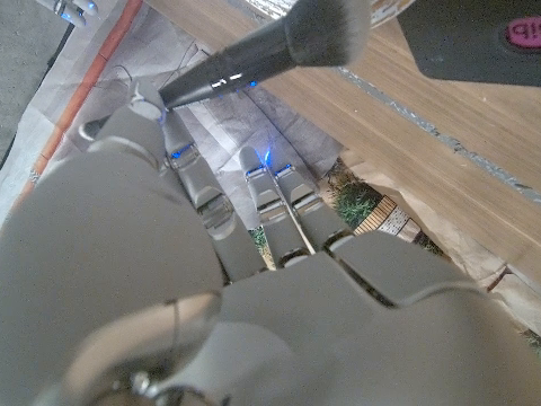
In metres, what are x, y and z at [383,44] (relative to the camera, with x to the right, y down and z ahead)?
(0.085, -0.110, 0.202)

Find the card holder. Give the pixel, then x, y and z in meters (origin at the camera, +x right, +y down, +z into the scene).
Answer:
(503, 43), at (0.115, -0.073, 0.138)

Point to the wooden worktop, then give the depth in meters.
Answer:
[525, 137], 0.192 meters

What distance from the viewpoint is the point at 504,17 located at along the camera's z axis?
0.127 metres

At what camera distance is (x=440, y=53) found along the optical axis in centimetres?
16.6

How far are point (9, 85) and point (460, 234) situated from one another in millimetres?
1121

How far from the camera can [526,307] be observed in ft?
1.577

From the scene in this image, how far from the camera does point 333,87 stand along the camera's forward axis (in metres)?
0.326

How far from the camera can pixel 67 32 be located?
665 millimetres

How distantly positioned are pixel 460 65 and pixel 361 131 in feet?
0.758

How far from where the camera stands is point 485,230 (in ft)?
1.356

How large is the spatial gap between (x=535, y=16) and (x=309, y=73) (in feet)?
0.778

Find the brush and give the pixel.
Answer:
[273,44]

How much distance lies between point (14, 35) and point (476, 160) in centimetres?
96.6

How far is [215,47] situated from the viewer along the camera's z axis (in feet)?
1.742

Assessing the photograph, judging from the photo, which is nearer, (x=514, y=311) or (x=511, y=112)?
(x=511, y=112)

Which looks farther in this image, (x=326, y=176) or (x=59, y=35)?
(x=59, y=35)

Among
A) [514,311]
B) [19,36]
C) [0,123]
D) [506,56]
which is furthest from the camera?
[0,123]

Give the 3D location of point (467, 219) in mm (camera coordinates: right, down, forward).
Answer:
(305, 24, 424)

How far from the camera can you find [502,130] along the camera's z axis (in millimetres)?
201
